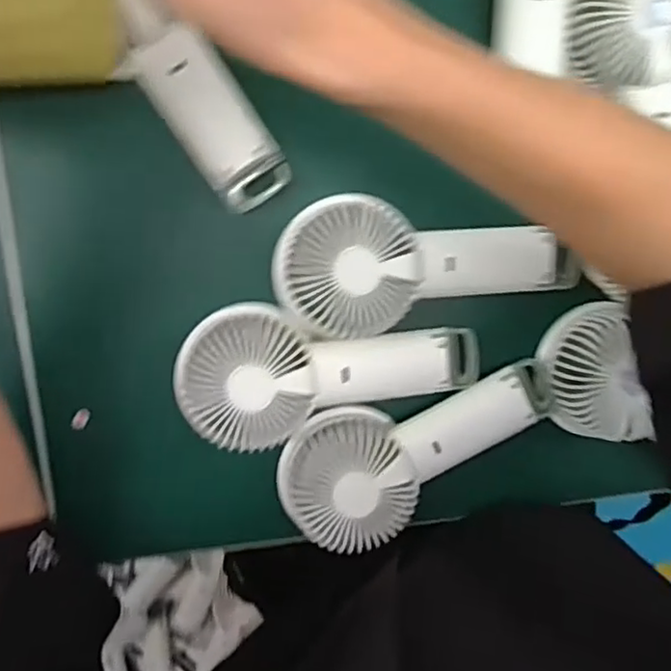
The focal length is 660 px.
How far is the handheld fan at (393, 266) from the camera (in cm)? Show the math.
Edge pixels: (277, 301), (552, 235)
Real size ≈ 17.4 cm
Apparent size = sqrt((552 - 277)^2 + (301 - 235)^2) = 283 px
Distance = focal length * real size / apparent size = 660 * 17.4 / 283 = 40.6 cm
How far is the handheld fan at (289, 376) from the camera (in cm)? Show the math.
Edge pixels: (185, 421), (471, 331)
Real size ≈ 18.6 cm
Apparent size = sqrt((471 - 185)^2 + (421 - 331)^2) = 300 px
Distance = focal length * real size / apparent size = 660 * 18.6 / 300 = 40.9 cm
